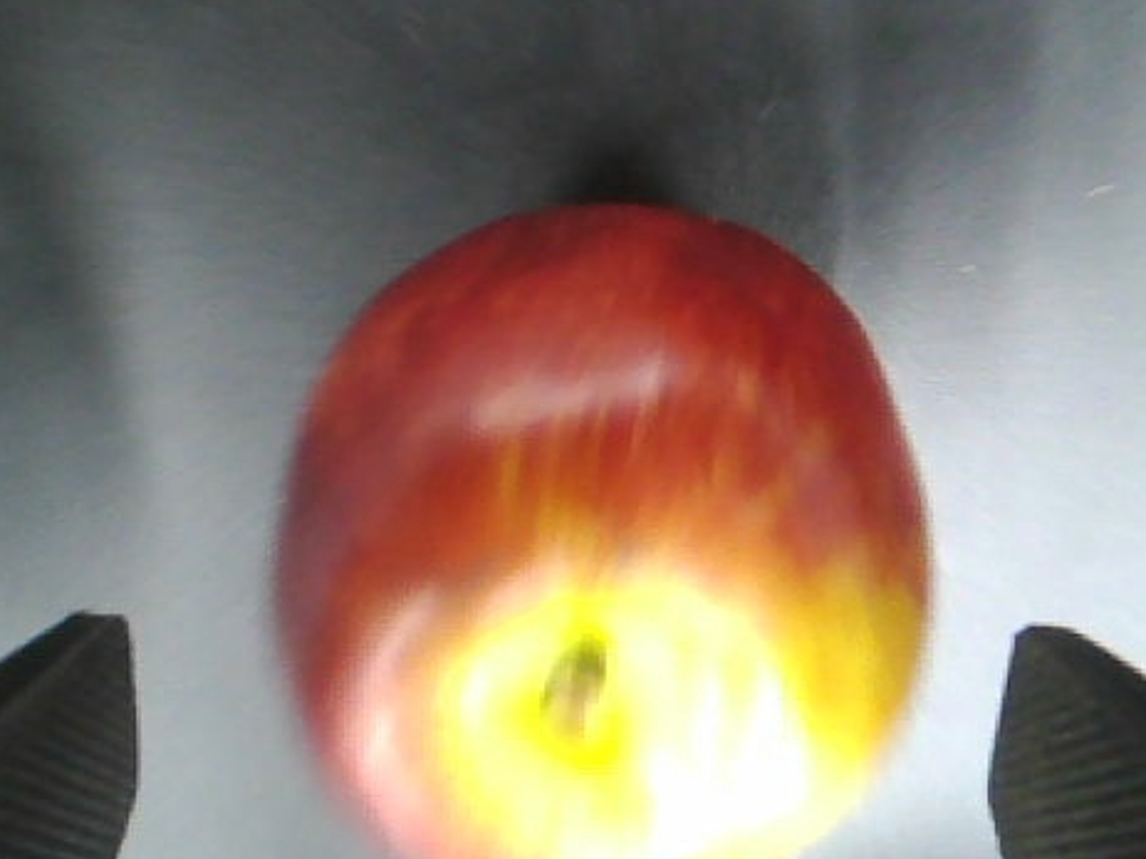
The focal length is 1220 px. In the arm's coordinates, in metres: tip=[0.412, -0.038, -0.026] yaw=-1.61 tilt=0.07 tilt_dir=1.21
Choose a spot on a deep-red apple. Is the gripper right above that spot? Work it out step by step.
Deep-red apple: at (605, 548)
Spot straight below the gripper: (577, 712)
Offset right in the picture ≈ 0.002 m
Offset up in the picture ≈ 0.019 m
Picture right, in the arm's axes = (cos(yaw), sin(yaw)) = (cos(-1.61), sin(-1.61)) = (-0.039, -0.999)
Picture up, in the arm's axes = (-sin(yaw), cos(yaw)) = (0.999, -0.039)
Move = offset right × picture right + offset up × picture up = 0.002 × (-0.039, -0.999) + 0.019 × (0.999, -0.039) = (0.019, -0.003) m
New position = tip + move = (0.412, -0.038) + (0.019, -0.003) = (0.431, -0.041) m
Length of the move = √(0.019² + (-0.003)²) = 0.019 m
Lined up (within 0.02 m)? 0.019 < 0.02, so yes
